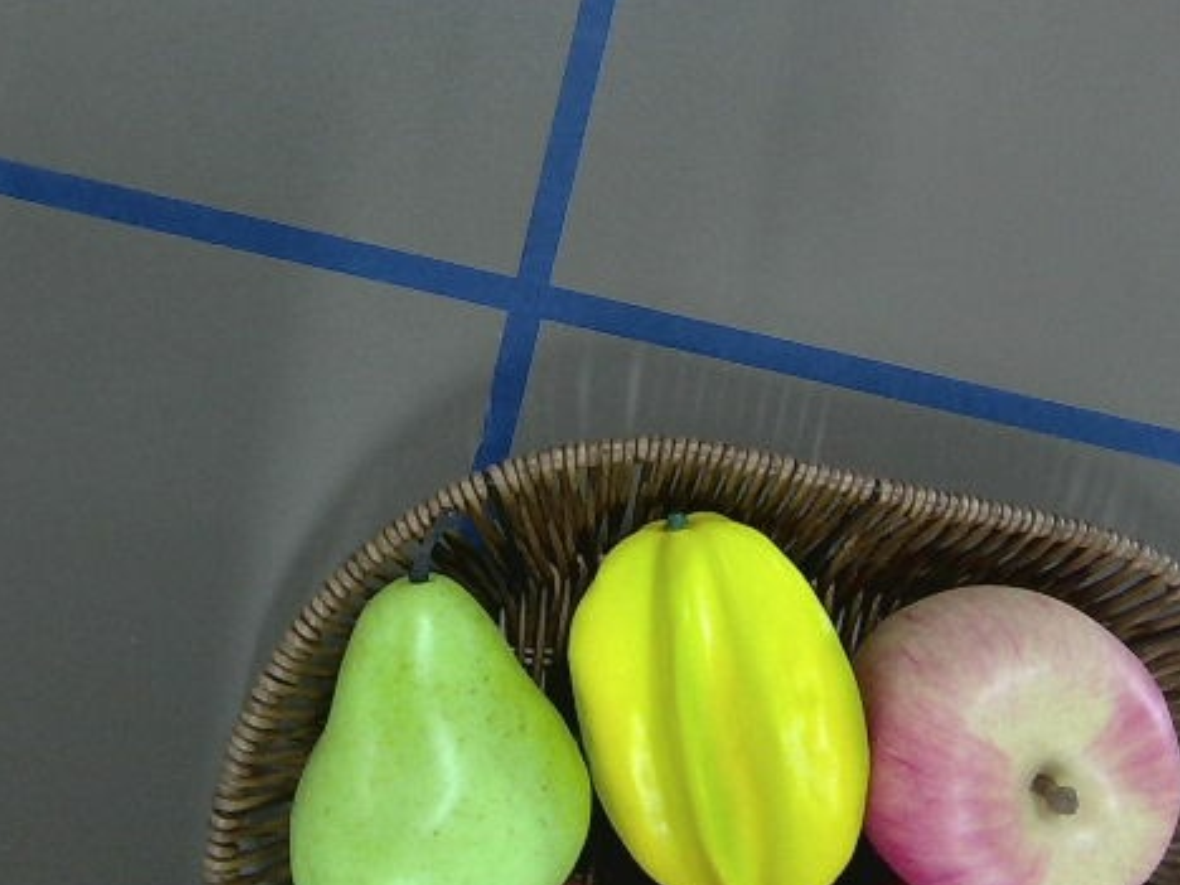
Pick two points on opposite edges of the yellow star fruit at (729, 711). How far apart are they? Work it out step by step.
Real span ≈ 7.1 cm
Endpoints: (590, 773), (848, 659)
Span in pixels = √((848 − 590)² + (773 − 659)²) = 282 px
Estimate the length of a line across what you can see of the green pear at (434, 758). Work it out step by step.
Real span ≈ 6.7 cm
Endpoints: (308, 758), (581, 758)
Span in pixels = 581 − 308 = 273 px
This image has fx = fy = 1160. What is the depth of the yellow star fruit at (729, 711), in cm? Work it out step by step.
Depth = focal length × real span / span in pixels = 1160 × 7.1 / 282 = 29.2 cm
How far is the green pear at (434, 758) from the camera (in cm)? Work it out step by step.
Depth = focal length × real span / span in pixels = 1160 × 6.7 / 273 = 28.5 cm
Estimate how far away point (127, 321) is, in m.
0.333
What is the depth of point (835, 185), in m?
0.348
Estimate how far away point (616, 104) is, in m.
0.342
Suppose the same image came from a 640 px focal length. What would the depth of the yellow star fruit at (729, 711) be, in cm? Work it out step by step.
Depth = focal length × real span / span in pixels = 640 × 7.1 / 282 = 16.1 cm
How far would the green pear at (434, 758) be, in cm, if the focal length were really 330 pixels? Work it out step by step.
Depth = focal length × real span / span in pixels = 330 × 6.7 / 273 = 8.1 cm
